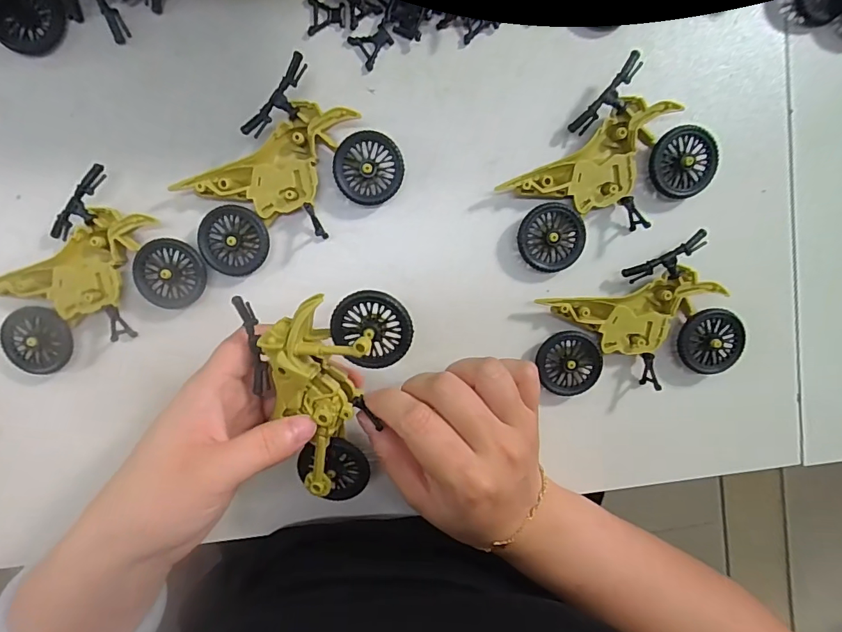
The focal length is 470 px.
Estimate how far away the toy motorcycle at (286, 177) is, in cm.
25.0
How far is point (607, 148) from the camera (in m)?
0.245
